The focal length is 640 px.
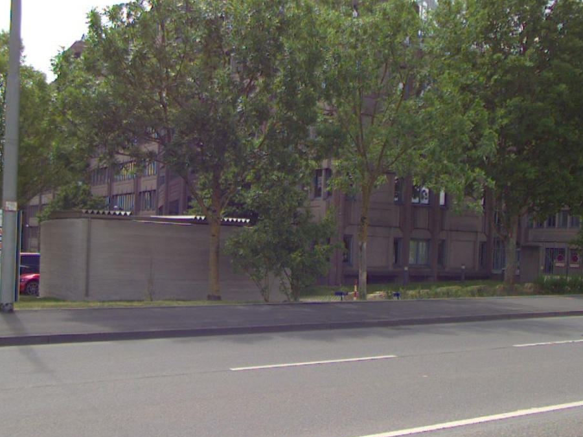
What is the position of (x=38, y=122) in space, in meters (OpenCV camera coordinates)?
(-7.10, -2.62, 17.35)

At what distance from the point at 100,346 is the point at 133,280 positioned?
8479 millimetres

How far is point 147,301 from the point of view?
14.4 meters

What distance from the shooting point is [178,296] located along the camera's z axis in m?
17.6

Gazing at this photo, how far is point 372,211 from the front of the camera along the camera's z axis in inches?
1488

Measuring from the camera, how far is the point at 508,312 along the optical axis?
1730cm

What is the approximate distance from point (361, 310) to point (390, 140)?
6.99 m

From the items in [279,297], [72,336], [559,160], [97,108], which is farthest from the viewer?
[559,160]

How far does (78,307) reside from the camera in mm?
12814

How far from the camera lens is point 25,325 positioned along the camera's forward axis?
10262 mm

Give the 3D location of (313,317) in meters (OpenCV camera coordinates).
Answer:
(0.42, 2.01, 13.47)

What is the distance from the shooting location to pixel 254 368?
811 cm

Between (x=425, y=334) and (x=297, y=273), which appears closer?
(x=425, y=334)

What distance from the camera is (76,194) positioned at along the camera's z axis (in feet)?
191

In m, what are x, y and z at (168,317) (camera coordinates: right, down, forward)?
(-2.40, 1.85, 12.15)

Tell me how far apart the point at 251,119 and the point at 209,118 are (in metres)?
1.72

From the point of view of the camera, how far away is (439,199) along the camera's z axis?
4144 cm

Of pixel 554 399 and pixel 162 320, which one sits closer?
pixel 554 399

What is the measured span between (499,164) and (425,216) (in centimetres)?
1132

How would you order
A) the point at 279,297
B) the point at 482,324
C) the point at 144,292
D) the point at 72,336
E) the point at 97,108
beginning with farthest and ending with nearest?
the point at 279,297 > the point at 144,292 > the point at 482,324 > the point at 97,108 > the point at 72,336

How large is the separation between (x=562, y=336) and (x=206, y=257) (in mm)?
9128

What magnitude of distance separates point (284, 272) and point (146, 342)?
28.8 feet
